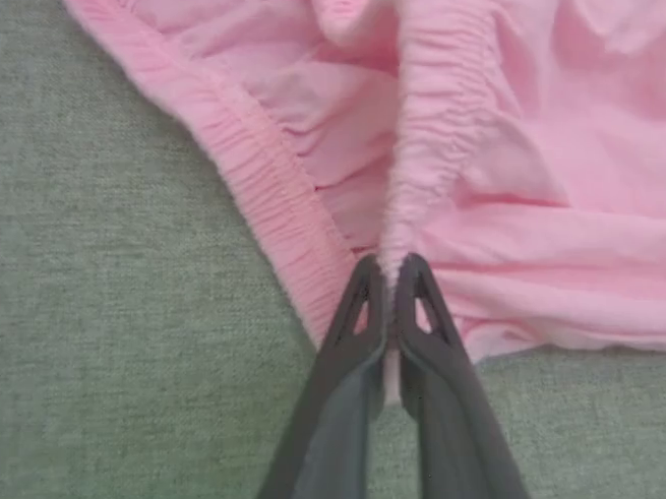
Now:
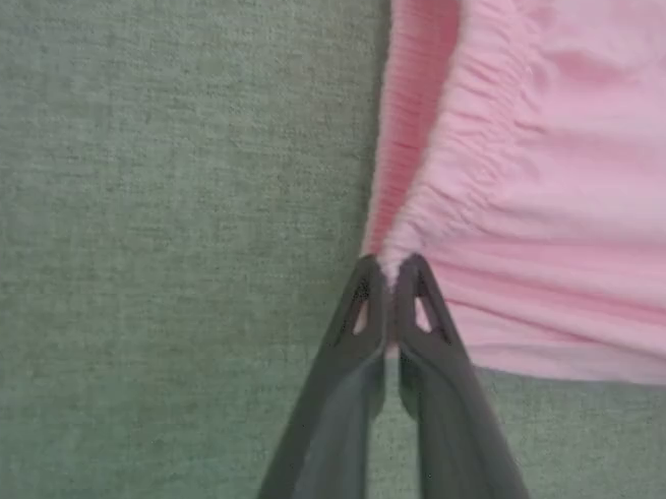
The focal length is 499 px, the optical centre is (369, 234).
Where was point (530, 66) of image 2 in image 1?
[528, 304]
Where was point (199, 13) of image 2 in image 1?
[176, 320]
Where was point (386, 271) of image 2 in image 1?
on the gripper
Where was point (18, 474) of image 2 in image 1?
out of view
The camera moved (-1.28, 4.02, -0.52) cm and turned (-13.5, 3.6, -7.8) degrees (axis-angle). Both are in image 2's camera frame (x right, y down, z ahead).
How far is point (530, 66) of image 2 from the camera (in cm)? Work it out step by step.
Same point in image 1: (528, 304)
Lens distortion: small
Corrected for the turn = (528, 304) rotated by (13.5, -3.6, 7.8) degrees = (490, 204)
Shift in y = 204 − 66 = 138 px
Pixels from centre = 204 − 234 = -30 px
Depth = (focal length × move down − pixels from centre × move ahead) / shift = (499 × 4.02 − (-30) × (-0.52)) / 138 = (2005.98 − 15.6) / 138 = 1990.38 / 138 = 14.4 cm
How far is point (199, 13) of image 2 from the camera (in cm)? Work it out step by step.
Same point in image 1: (176, 320)
Lens distortion: small
Corrected for the turn = (176, 320) rotated by (13.5, -3.6, 7.8) degrees = (138, 173)
Shift in y = 173 − 13 = 160 px
Pixels from centre = 173 − 234 = -61 px
Depth = (focal length × move down − pixels from centre × move ahead) / shift = (499 × 4.02 − (-61) × (-0.52)) / 160 = (2005.98 − 31.72) / 160 = 1974.26 / 160 = 12.3 cm
